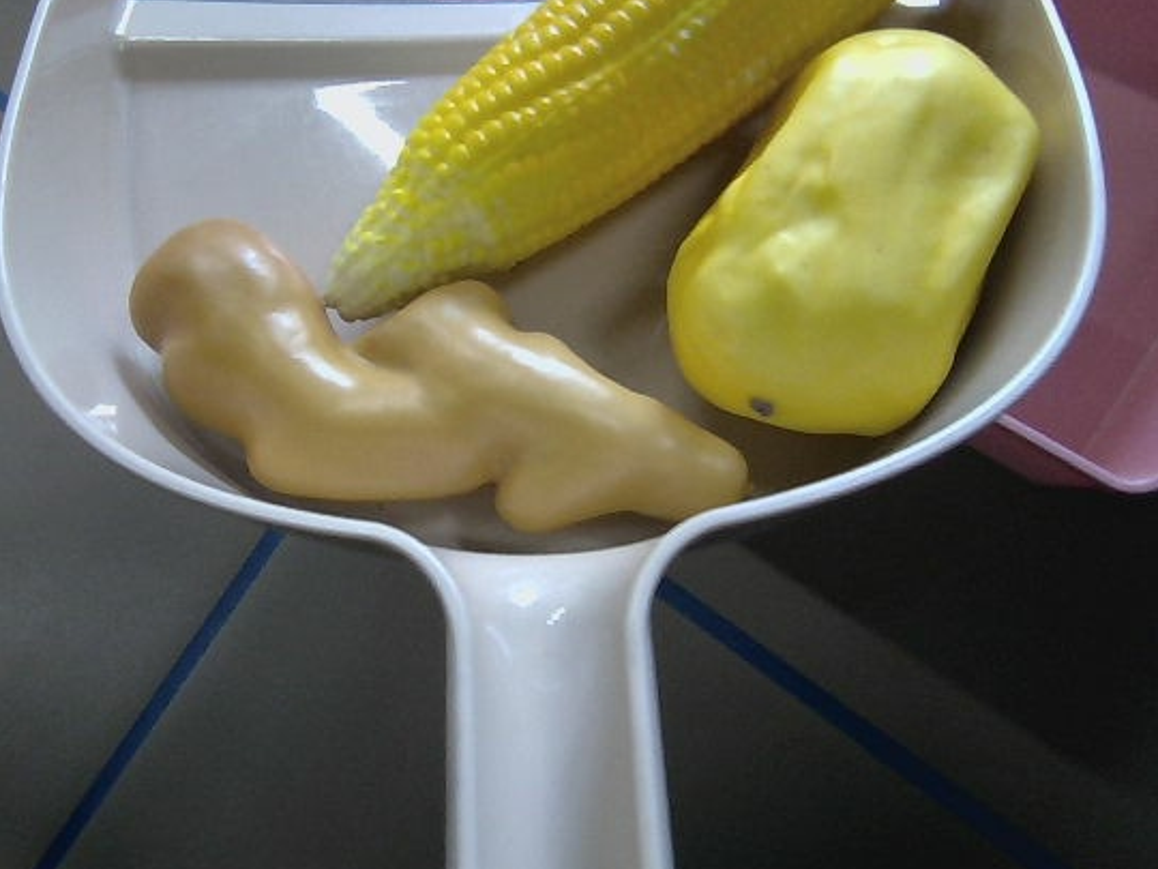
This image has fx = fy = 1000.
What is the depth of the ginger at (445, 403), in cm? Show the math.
Real span ≈ 12.3 cm
Edge pixels: (135, 326), (745, 478)
Span in the image = √((745 - 135)² + (478 - 326)²) = 629 px
Distance = focal length · real span / span in the image = 1000 · 12.3 / 629 = 19.6 cm
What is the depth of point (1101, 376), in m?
0.402
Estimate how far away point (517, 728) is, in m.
0.133
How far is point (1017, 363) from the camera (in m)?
0.176
